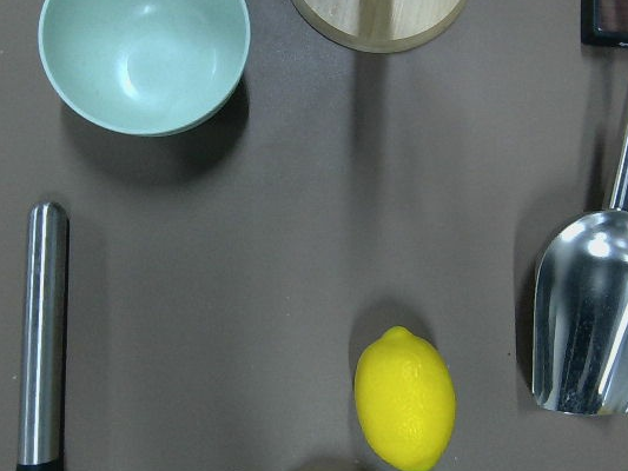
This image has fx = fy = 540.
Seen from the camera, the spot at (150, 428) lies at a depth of 38.0cm.
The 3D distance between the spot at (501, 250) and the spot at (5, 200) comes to 36.1cm.
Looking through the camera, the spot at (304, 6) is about 40.6cm away.
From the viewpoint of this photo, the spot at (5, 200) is 39.1cm away.
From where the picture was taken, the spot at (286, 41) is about 41.1cm away.
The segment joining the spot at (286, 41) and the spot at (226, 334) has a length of 22.2cm.
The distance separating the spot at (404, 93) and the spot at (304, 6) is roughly 9.9cm.
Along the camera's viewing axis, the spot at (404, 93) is 41.1cm out.
